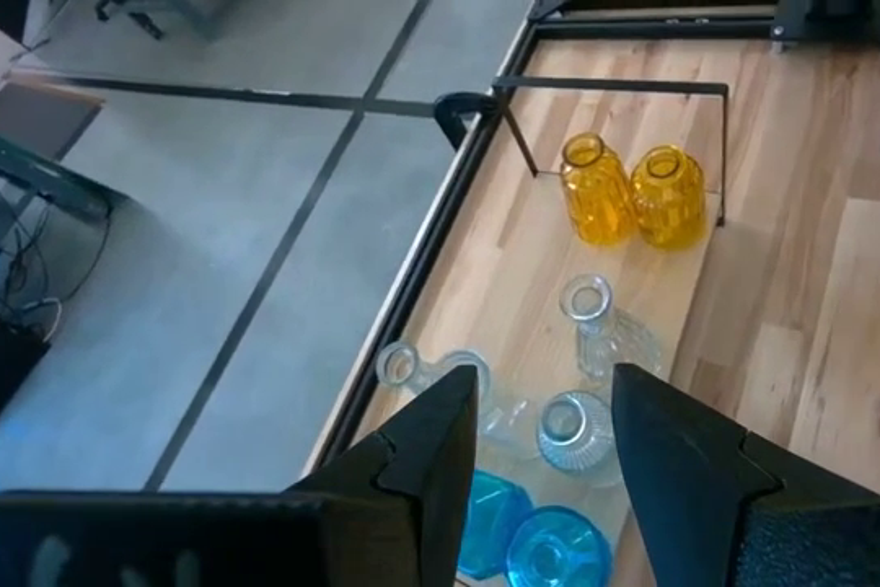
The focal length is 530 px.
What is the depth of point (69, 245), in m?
2.57
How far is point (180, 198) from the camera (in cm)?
243.6
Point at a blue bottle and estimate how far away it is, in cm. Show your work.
Location: (559, 556)
Opposite edges: (509, 547), (608, 547)
Apparent size = 608 - 509 = 99 px
Real size ≈ 6.8 cm
Distance from the camera = focal length * real size / apparent size = 530 * 6.8 / 99 = 36.4 cm
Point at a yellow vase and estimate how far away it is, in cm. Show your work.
Location: (668, 201)
Opposite edges: (633, 197), (704, 197)
Apparent size = 704 - 633 = 71 px
Real size ≈ 5.9 cm
Distance from the camera = focal length * real size / apparent size = 530 * 5.9 / 71 = 44.0 cm
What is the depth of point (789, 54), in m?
0.59
